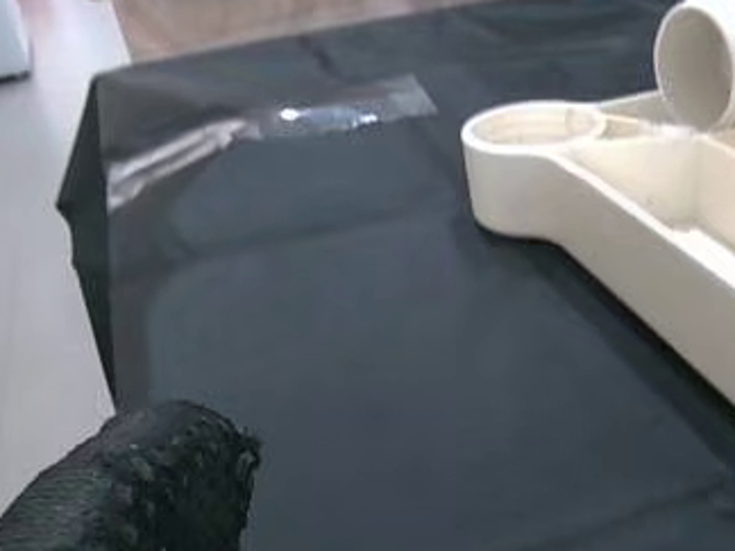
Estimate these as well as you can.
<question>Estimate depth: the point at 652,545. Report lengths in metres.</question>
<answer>0.216 metres</answer>
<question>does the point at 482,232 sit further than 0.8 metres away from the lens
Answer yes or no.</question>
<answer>no</answer>
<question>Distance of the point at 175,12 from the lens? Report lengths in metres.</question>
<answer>1.184 metres</answer>
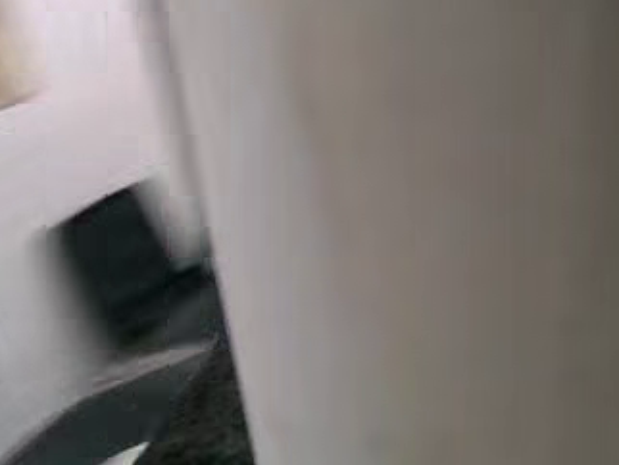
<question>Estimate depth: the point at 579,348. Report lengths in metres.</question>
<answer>0.053 metres</answer>
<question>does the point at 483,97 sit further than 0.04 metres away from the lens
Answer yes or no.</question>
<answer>yes</answer>
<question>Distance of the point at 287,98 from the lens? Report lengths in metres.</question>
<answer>0.056 metres</answer>
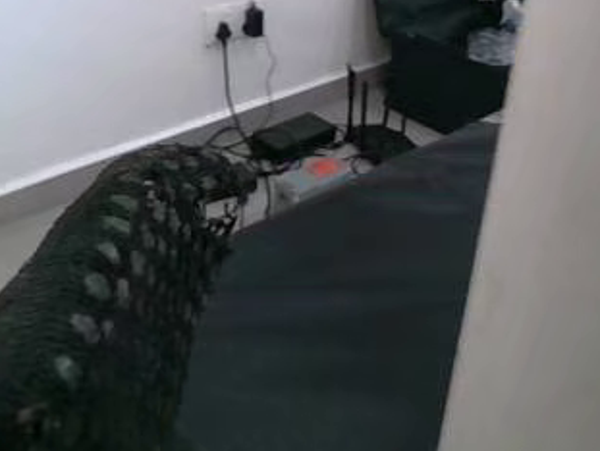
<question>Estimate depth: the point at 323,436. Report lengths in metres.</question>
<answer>0.281 metres</answer>
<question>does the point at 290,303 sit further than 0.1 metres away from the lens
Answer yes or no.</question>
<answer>yes</answer>
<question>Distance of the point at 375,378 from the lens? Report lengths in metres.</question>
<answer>0.303 metres</answer>
